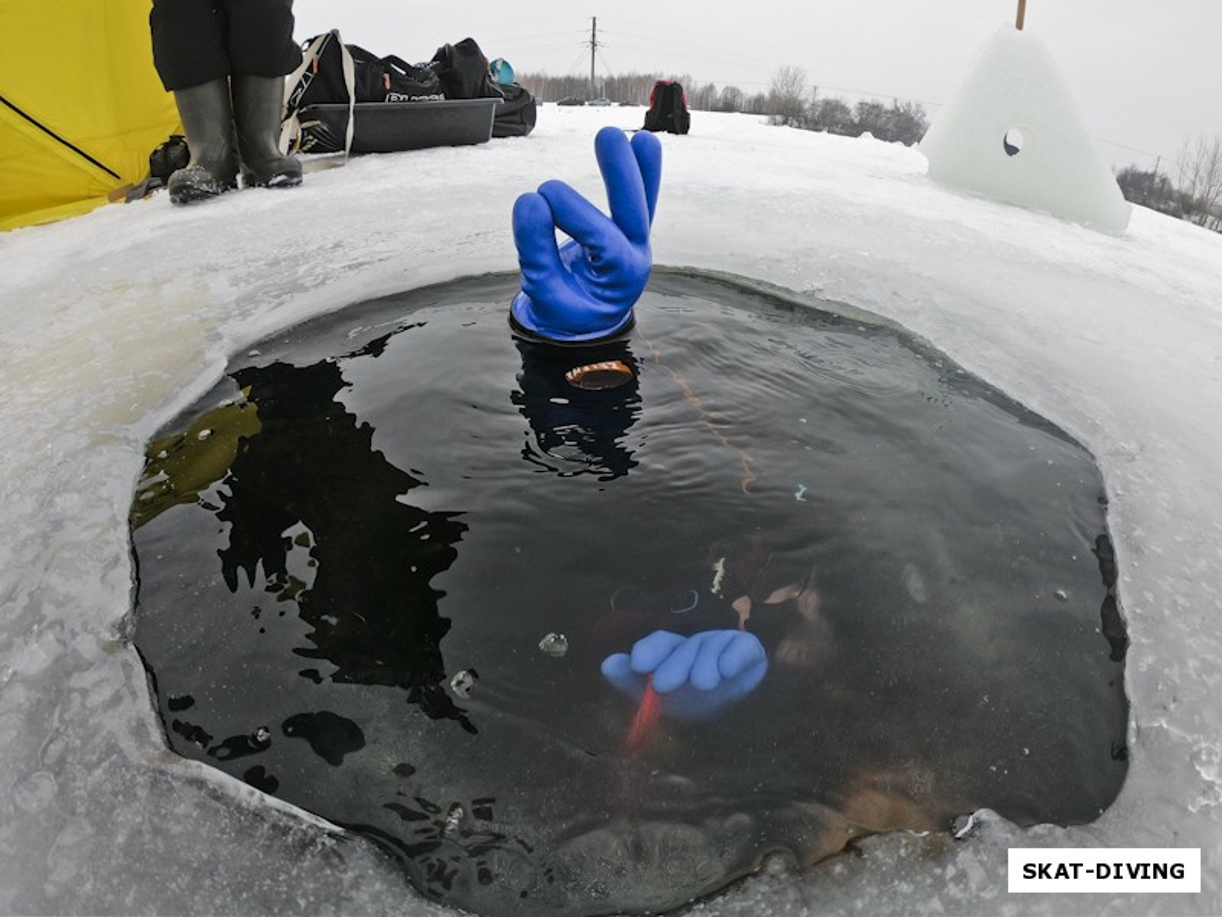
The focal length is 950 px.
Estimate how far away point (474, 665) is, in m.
1.117
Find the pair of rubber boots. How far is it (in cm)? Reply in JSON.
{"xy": [232, 138], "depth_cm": 244.3}
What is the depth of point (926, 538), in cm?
125.9
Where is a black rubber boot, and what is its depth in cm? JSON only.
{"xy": [206, 142], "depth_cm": 237.8}
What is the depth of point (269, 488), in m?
1.329
